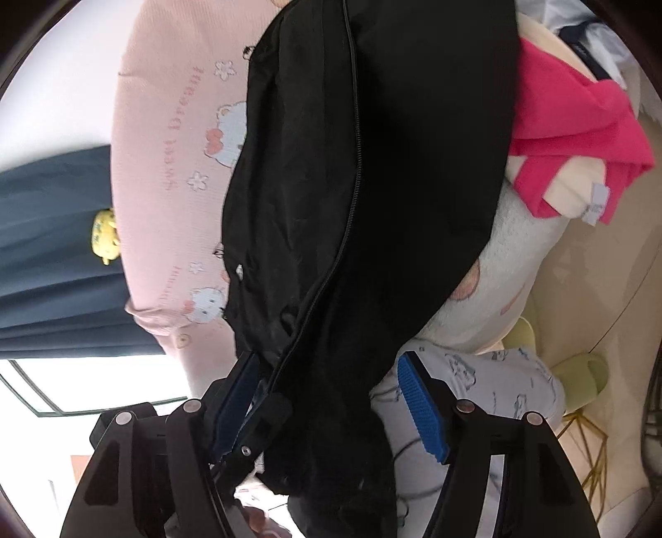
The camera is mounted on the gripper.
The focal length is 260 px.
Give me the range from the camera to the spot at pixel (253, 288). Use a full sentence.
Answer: The estimated depth of the spot at pixel (253, 288) from the camera is 54.2 centimetres.
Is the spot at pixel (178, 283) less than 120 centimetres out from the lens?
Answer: yes
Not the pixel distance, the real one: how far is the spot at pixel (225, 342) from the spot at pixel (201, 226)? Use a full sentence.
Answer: The Euclidean distance from the spot at pixel (225, 342) to the spot at pixel (201, 226) measures 43.4 centimetres.
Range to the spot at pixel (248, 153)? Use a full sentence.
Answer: The distance between the lens and the spot at pixel (248, 153) is 44.6 centimetres.
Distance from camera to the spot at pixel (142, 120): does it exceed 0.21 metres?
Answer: yes
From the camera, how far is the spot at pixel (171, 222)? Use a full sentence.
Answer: The spot at pixel (171, 222) is at a depth of 52.3 centimetres.
